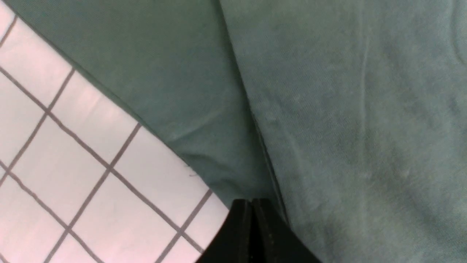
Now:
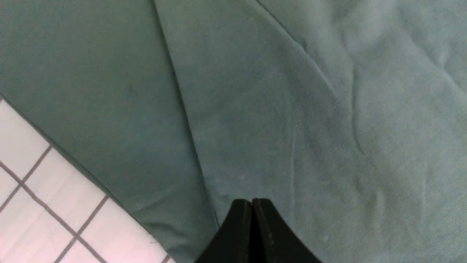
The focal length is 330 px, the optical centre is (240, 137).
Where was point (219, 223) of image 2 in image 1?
[268, 155]
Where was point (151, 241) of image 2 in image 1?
[190, 174]
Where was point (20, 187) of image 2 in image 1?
[47, 116]
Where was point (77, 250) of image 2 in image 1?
[111, 183]
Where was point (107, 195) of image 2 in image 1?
[139, 123]
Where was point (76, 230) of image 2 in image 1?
[108, 161]
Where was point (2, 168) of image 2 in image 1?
[26, 95]
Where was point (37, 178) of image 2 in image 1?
[63, 105]
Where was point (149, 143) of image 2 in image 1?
[183, 61]
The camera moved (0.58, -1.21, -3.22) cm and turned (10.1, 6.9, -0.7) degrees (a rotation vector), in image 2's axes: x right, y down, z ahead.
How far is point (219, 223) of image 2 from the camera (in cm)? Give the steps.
Match in image 1: (268, 155)
Lens distortion: small
Without the rotation = (268, 155) rotated by (-10.1, -6.9, 0.7) degrees = (228, 215)
Parallax in x = 228 − 219 = 9 px, too small to triangulate
Estimated depth ≈ 17.3 cm
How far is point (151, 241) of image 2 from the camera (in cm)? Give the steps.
Match in image 1: (190, 174)
Lens distortion: small
Without the rotation = (190, 174) rotated by (-10.1, -6.9, 0.7) degrees = (145, 236)
Parallax in x = 145 − 151 = -6 px, too small to triangulate
Estimated depth ≈ 17.8 cm
